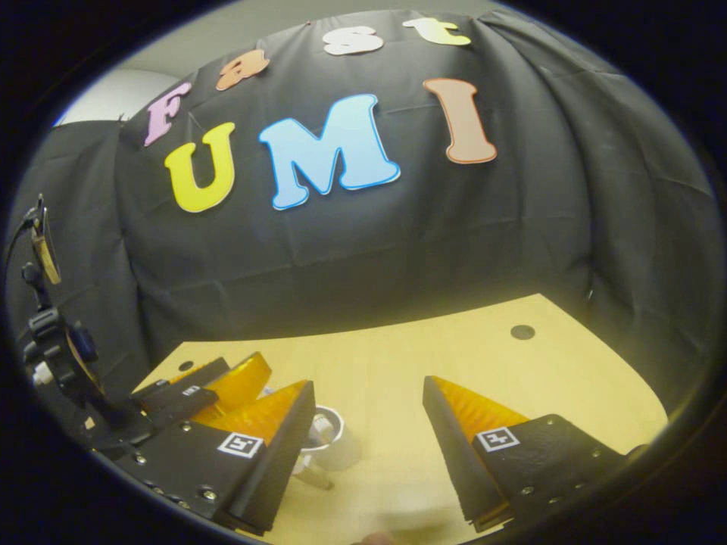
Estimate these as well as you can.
Tell me the distance from the camera to the point at (241, 457).
Answer: ~5.0cm.
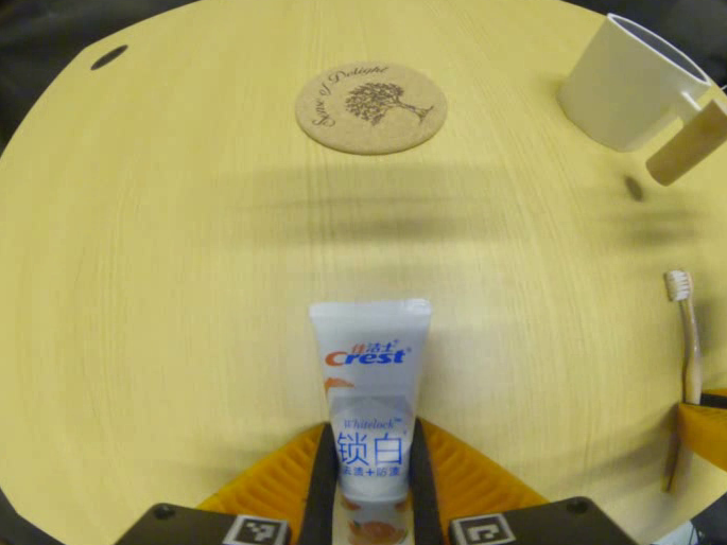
Tell me the distance from the camera to the toothpaste at pixel (369, 408).
Answer: ~11.1cm.
